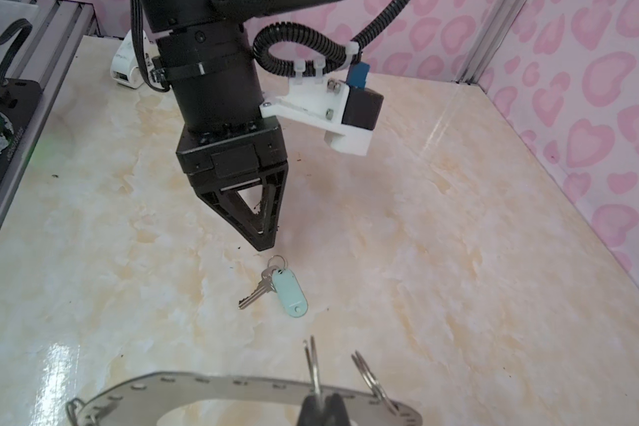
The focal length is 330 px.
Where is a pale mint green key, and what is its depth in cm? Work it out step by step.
Pixel: (291, 298)
Edge pixels: (278, 269), (300, 316)
Size in the image = sqrt((300 - 278)**2 + (316 - 269)**2) = 52 px
Real size ~ 4.7 cm
Depth = focal length * real size / size in the image = 330 * 4.7 / 52 = 29.8 cm
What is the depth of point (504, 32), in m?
0.667
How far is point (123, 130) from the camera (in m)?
0.391
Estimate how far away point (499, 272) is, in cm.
39.8
